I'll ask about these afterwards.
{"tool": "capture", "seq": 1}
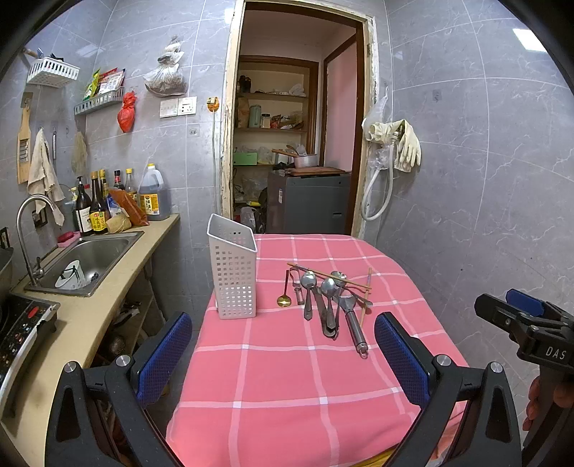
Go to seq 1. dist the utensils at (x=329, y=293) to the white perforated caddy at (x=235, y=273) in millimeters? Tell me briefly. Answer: Close to 219 millimetres.
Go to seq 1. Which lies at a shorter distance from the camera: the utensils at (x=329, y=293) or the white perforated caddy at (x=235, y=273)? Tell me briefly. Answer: The white perforated caddy is closest.
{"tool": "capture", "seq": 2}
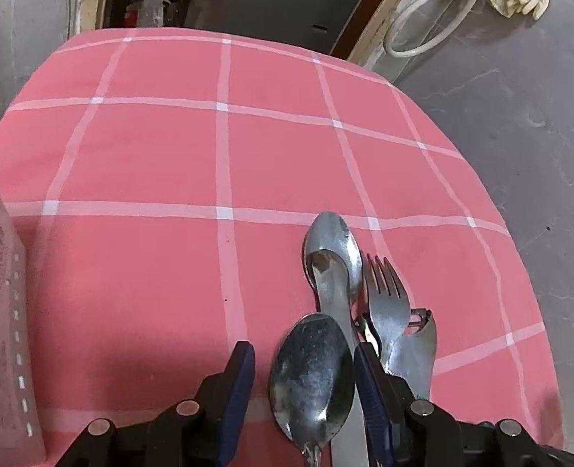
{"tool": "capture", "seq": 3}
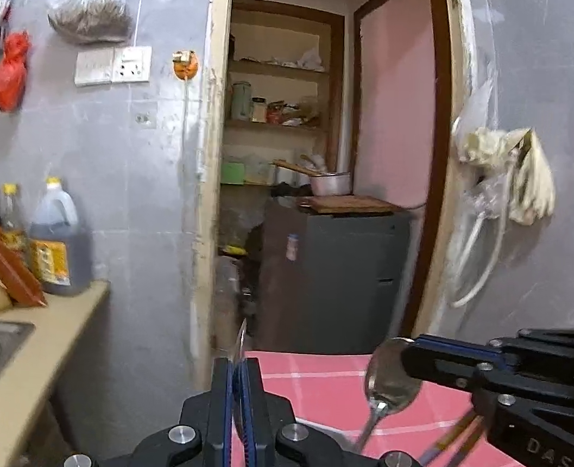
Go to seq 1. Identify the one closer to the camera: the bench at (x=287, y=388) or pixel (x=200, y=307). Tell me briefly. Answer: The bench at (x=287, y=388) is in front.
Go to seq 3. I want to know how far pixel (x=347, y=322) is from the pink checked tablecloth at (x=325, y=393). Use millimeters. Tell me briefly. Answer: About 959 millimetres, straight-line.
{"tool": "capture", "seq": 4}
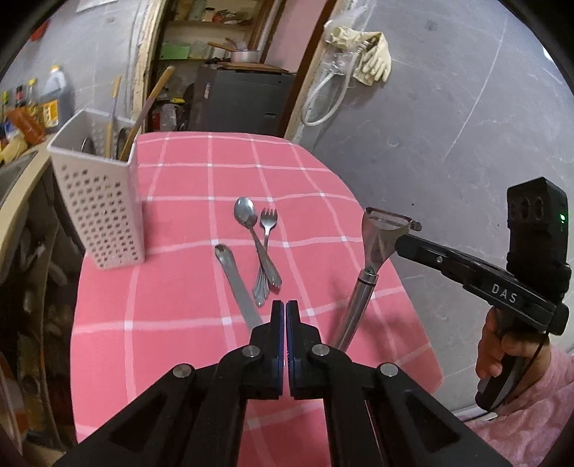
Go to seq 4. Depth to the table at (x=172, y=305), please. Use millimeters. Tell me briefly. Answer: Around 207 millimetres.
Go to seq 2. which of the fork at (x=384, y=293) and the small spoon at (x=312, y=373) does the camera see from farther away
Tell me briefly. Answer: I'd go with the fork.
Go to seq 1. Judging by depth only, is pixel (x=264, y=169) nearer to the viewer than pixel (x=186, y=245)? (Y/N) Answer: N
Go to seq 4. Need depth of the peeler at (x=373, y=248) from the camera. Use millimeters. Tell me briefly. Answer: Maybe 173 millimetres.
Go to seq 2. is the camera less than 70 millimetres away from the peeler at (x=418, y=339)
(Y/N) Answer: N
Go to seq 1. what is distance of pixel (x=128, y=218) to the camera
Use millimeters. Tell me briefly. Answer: Pixel (x=128, y=218) sits about 744 millimetres away.
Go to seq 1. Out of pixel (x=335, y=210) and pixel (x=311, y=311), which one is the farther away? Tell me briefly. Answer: Pixel (x=335, y=210), I'd say.
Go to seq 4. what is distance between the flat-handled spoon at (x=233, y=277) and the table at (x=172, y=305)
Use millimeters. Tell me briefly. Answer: They're about 80 millimetres apart.
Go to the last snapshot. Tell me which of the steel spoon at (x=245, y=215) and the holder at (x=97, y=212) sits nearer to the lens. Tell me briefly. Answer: Looks like the holder.
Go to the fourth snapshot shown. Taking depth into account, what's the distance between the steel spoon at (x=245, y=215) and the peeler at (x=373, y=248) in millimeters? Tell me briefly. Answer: Straight line: 209 millimetres.
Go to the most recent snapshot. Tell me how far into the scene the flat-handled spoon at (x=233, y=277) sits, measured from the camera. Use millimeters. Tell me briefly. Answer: Close to 254 millimetres.
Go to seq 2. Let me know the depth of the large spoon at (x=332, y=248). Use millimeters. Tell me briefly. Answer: The depth is 166 millimetres.
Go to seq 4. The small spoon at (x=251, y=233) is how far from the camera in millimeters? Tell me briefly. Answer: Around 313 millimetres.
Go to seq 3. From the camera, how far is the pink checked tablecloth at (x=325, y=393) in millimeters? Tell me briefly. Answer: 425 millimetres.
